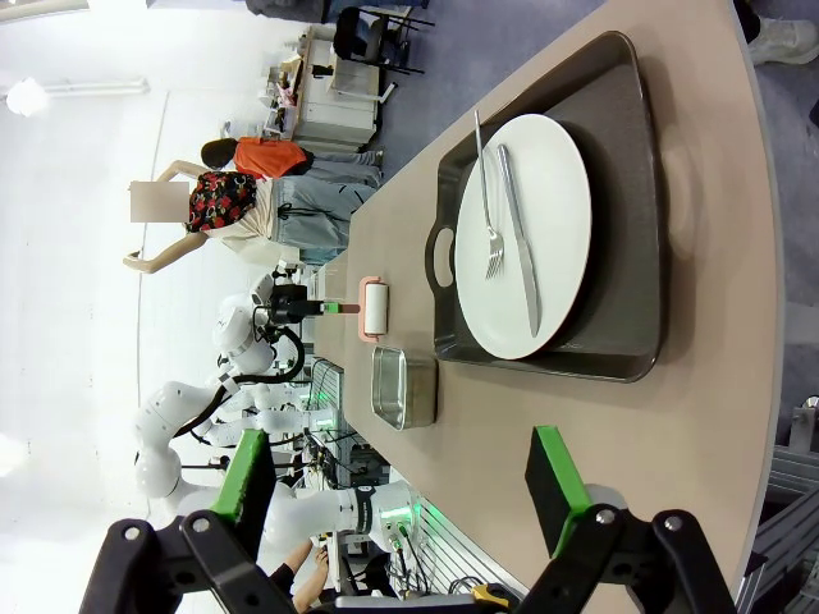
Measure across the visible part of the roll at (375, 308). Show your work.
Actual size ≈ 10.4 cm
Endpoints: (374, 334), (376, 283)
Apparent size = √((376 - 374)² + (334 - 283)²) = 51 px
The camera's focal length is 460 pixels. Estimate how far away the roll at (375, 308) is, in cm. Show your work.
Depth = focal length × actual size / apparent size = 460 × 10.4 / 51 = 93.8 cm
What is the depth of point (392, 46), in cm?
372.0
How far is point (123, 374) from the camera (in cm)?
438.8
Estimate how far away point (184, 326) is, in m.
4.680
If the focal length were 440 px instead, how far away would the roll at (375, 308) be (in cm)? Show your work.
Depth = focal length × actual size / apparent size = 440 × 10.4 / 51 = 89.7 cm
